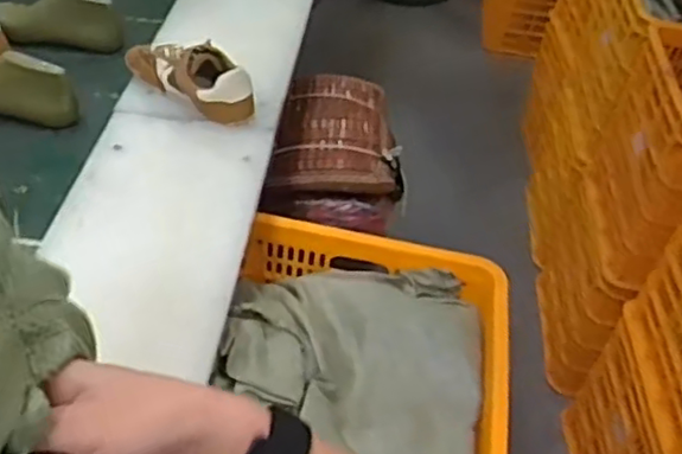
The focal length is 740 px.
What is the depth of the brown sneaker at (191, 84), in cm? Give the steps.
Edge pixels: (131, 47), (252, 117)
Real size across the view ≈ 21.1 cm
Size in the image = √((252 - 131)² + (117 - 47)²) = 140 px
Depth = focal length × real size / size in the image = 740 × 21.1 / 140 = 111.5 cm
